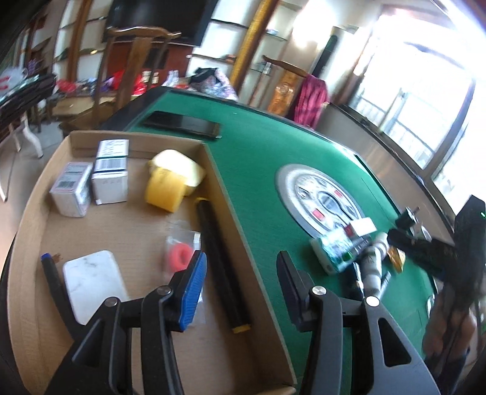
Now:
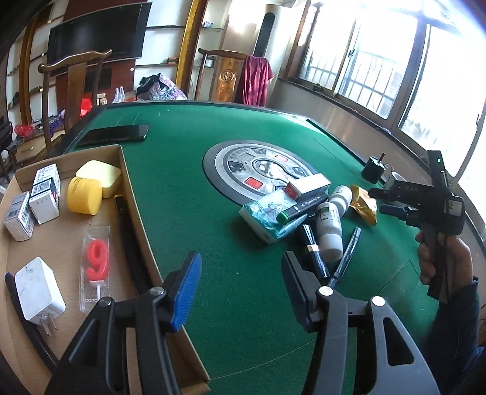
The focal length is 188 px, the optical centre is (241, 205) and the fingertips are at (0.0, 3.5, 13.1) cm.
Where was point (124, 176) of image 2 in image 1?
[212, 179]
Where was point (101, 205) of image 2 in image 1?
[181, 203]
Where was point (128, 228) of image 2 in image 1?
[216, 238]
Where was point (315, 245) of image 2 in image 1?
[360, 281]
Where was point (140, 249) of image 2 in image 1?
[231, 265]
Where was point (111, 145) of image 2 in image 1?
[191, 139]
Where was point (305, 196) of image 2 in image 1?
[358, 237]
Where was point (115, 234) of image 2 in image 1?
[202, 242]
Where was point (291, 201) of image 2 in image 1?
[348, 240]
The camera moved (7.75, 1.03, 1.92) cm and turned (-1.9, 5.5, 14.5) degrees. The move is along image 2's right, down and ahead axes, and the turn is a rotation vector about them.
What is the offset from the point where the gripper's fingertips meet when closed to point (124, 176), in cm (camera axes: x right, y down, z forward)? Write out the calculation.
In image 1: (212, 179)
Lens distortion: too large to triangulate
Depth ≈ 18.6 cm
Right of the camera ≈ -13.6 cm
Down from the camera ≈ -3.4 cm
Offset = (right, down, depth) − fingertips = (-13.6, -3.4, 18.6) − (0.0, 3.5, 13.1) = (-13.6, -6.9, 5.5) cm
Would the fingertips close on that exact spot? no
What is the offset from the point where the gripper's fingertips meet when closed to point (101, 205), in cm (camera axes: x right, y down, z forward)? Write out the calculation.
In image 1: (181, 203)
Lens distortion: too large to triangulate
Depth ≈ 17.6 cm
Right of the camera ≈ -16.4 cm
Down from the camera ≈ 0.0 cm
Offset = (right, down, depth) − fingertips = (-16.4, 0.0, 17.6) − (0.0, 3.5, 13.1) = (-16.4, -3.5, 4.5) cm
Would the fingertips close on that exact spot? no
